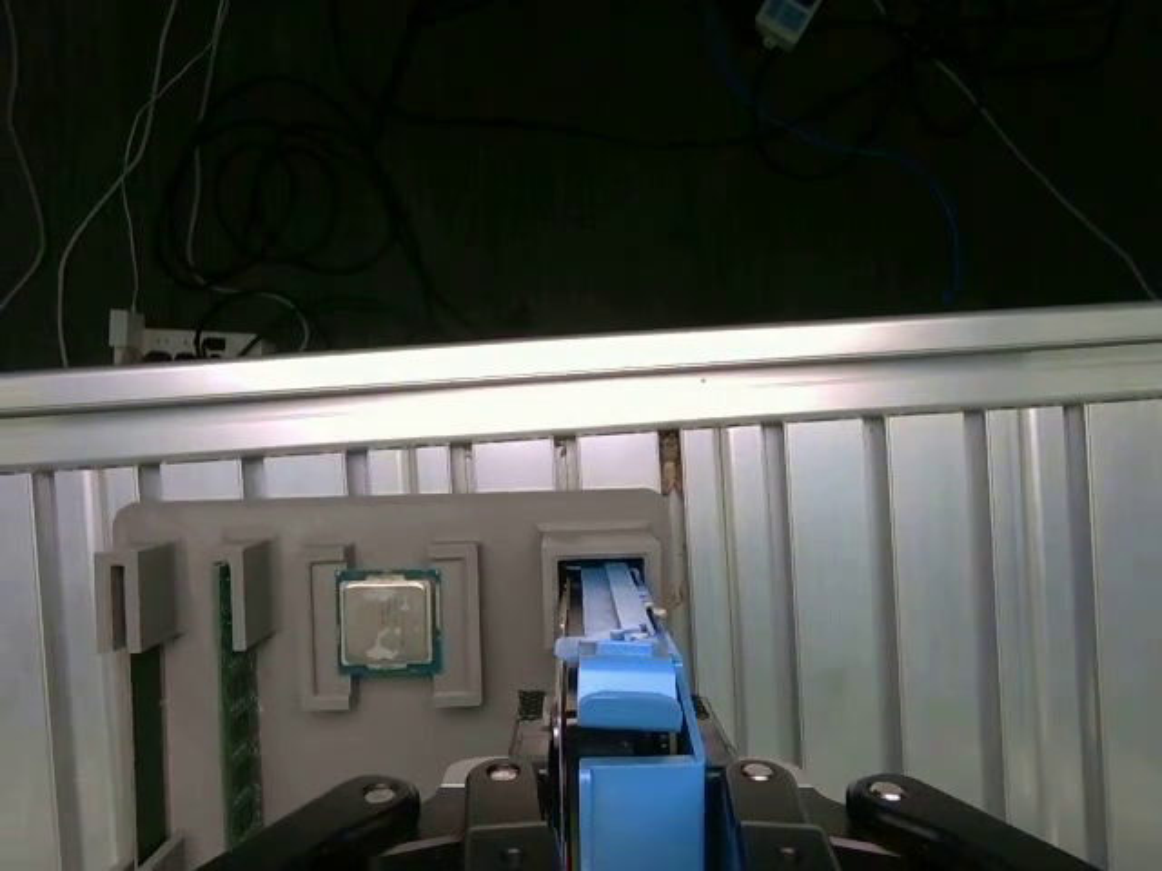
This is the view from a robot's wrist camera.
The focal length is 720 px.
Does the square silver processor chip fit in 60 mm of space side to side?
Yes
